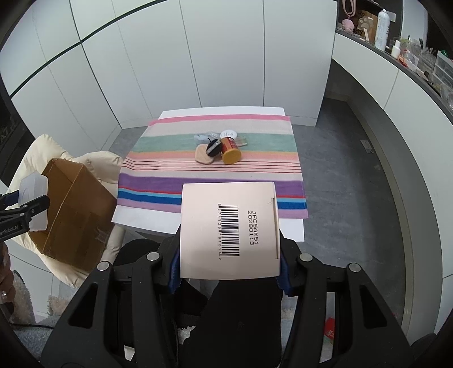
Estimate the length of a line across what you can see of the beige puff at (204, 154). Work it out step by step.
Physical size ≈ 6.5 cm
Opposite edges: (204, 143), (204, 164)
Apparent size = 164 − 143 = 21 px
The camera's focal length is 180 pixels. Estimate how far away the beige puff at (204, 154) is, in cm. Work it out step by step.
Depth = focal length × physical size ÷ apparent size = 180 × 6.5 ÷ 21 = 55.7 cm
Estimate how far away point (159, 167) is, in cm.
53.2
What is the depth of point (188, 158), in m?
0.54
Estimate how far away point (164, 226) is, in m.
0.42
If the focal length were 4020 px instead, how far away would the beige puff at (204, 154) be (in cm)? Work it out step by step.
Depth = focal length × physical size ÷ apparent size = 4020 × 6.5 ÷ 21 = 1244.3 cm
